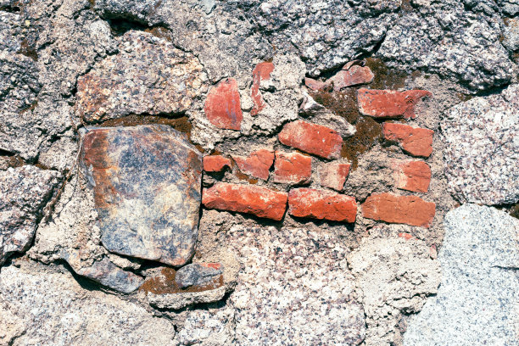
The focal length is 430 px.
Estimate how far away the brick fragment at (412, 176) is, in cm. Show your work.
Endpoints: (394, 176), (431, 176)
Real size ≈ 11.1 cm
Apparent size = 431 - 394 = 37 px
Distance from the camera = focal length × real size / apparent size = 430 × 11.1 / 37 = 129.0 cm
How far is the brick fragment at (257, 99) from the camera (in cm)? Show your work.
Endpoints: (265, 61), (252, 115)
Real size ≈ 16.4 cm
Apparent size = √((265 - 252)² + (115 - 61)²) = 56 px
Distance from the camera = focal length × real size / apparent size = 430 × 16.4 / 56 = 125.9 cm
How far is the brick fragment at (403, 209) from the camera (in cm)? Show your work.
Endpoints: (361, 204), (435, 213)
Real size ≈ 22.6 cm
Apparent size = √((435 - 361)² + (213 - 204)²) = 75 px
Distance from the camera = focal length × real size / apparent size = 430 × 22.6 / 75 = 129.6 cm
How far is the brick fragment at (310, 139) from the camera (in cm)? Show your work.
Endpoints: (281, 130), (341, 148)
Real size ≈ 18.8 cm
Apparent size = √((341 - 281)² + (148 - 130)²) = 63 px
Distance from the camera = focal length × real size / apparent size = 430 × 18.8 / 63 = 128.3 cm
